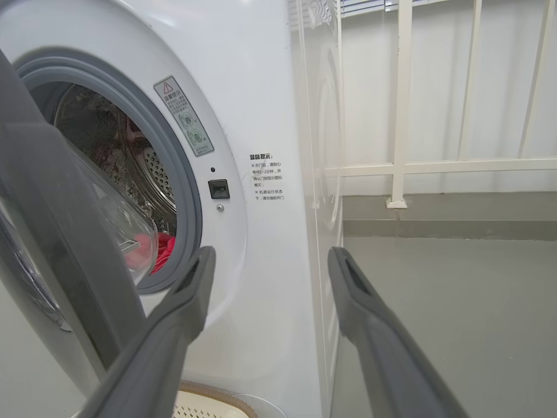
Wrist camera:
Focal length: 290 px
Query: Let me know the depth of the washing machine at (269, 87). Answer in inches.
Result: 9.4 inches
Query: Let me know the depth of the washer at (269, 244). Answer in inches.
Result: 11.9 inches
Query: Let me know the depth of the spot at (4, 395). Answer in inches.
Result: 23.2 inches
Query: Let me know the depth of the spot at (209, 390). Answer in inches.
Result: 17.0 inches
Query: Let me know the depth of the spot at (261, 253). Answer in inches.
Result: 12.2 inches
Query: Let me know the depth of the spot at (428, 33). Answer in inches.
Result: 35.3 inches
